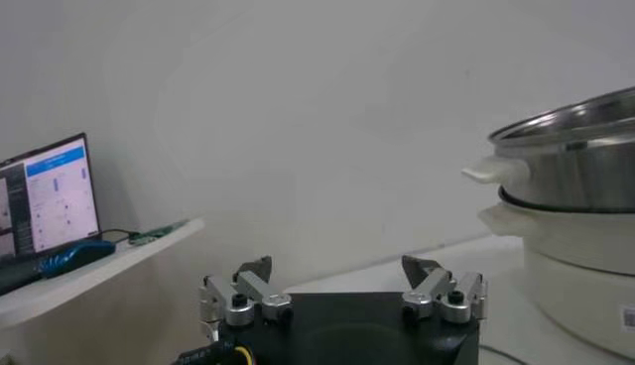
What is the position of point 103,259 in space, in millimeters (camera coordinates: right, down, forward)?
(-306, 102, 463)

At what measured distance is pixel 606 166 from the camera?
10.04 inches

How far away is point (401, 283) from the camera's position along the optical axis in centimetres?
56.6

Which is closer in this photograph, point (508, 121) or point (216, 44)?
point (508, 121)

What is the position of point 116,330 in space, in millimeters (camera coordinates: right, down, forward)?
(-518, 368, 835)

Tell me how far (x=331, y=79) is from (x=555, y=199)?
472 mm

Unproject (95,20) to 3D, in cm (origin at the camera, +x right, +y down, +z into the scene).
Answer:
(-49.6, -37.4, 72.4)

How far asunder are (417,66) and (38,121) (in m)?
0.891

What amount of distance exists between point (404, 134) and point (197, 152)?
1.474ft

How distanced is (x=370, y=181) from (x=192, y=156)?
39.8 cm

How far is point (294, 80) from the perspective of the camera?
0.677m

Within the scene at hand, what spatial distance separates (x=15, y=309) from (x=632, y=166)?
54.9 centimetres

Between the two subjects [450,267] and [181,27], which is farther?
[181,27]

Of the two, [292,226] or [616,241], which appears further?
[292,226]

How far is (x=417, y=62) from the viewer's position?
63.7 centimetres

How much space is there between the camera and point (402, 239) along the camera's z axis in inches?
27.09

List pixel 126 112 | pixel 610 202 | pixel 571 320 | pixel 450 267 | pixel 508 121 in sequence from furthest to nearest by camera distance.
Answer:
pixel 126 112 → pixel 508 121 → pixel 450 267 → pixel 571 320 → pixel 610 202

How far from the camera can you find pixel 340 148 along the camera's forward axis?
0.681 m

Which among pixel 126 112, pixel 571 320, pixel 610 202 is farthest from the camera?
pixel 126 112

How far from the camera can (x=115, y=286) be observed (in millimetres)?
819

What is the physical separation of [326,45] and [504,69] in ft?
1.127

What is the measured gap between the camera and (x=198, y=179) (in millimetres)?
741

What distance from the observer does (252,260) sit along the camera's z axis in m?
0.747
